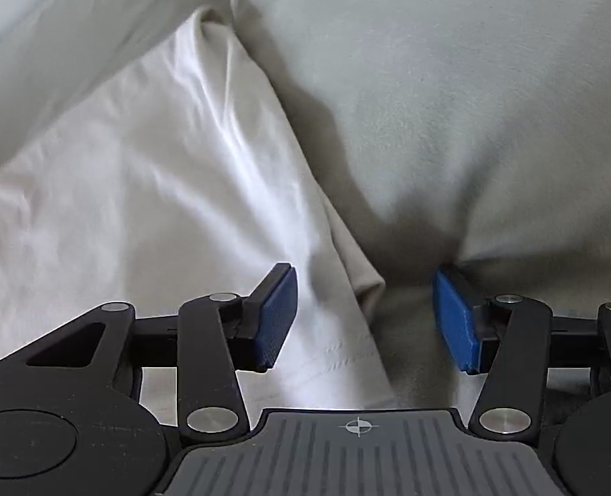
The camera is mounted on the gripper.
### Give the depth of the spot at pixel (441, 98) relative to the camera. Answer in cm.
Approx. 14.4 centimetres

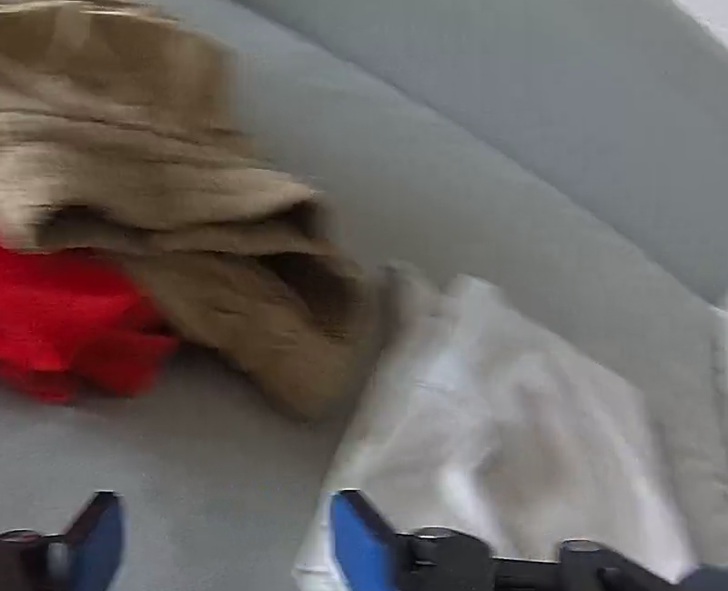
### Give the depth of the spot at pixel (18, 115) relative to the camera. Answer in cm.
Approx. 18.6 centimetres

